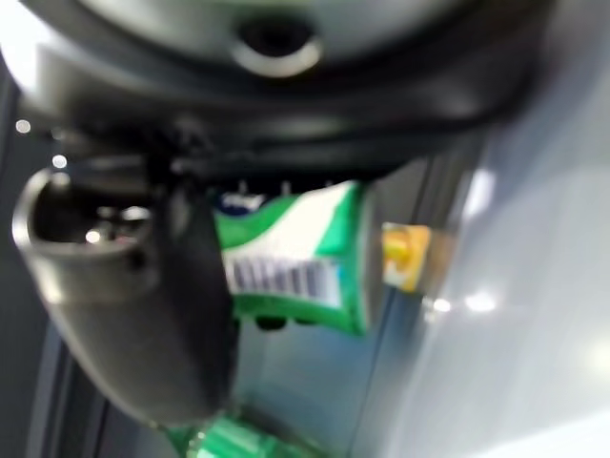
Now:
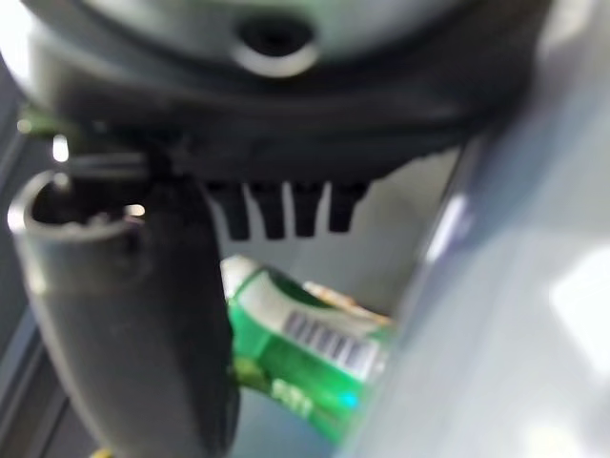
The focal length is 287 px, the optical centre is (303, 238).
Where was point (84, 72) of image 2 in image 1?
on the gripper
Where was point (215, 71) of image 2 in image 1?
on the gripper
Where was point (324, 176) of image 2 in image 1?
on the gripper
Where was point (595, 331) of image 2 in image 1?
out of view
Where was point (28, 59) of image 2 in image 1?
on the gripper
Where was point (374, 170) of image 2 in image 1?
on the gripper
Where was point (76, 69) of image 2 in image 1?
on the gripper
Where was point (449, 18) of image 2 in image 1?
on the gripper
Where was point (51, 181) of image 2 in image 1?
on the gripper
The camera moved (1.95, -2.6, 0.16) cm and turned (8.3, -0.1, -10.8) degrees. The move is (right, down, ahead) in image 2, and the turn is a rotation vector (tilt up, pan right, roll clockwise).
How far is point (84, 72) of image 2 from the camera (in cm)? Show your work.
In image 1: it moves with the camera, so can't triangulate
Estimated depth ≈ 4.2 cm
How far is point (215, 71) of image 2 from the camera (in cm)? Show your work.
In image 1: it moves with the camera, so can't triangulate
Estimated depth ≈ 4.4 cm
